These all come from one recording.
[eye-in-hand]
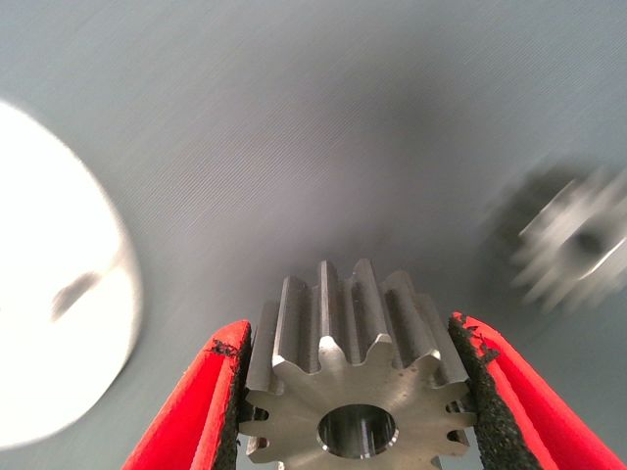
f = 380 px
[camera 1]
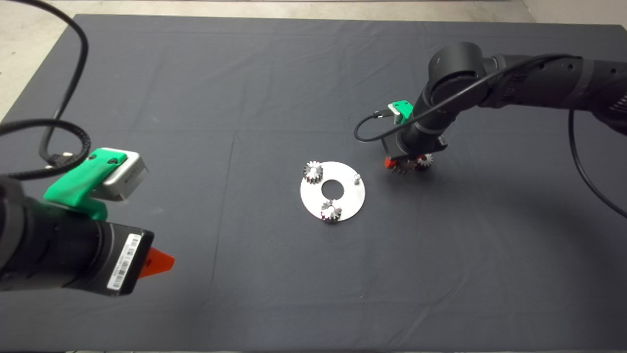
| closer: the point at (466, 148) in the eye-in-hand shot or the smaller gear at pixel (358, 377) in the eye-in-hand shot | the smaller gear at pixel (358, 377) in the eye-in-hand shot |
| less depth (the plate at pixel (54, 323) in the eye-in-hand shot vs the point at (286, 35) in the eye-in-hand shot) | the point at (286, 35) in the eye-in-hand shot |
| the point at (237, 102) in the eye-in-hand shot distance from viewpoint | 0.124 meters |
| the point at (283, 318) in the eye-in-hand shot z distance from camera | 0.080 meters |
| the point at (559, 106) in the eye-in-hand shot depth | 0.126 meters |
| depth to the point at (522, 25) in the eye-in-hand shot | 0.118 meters |
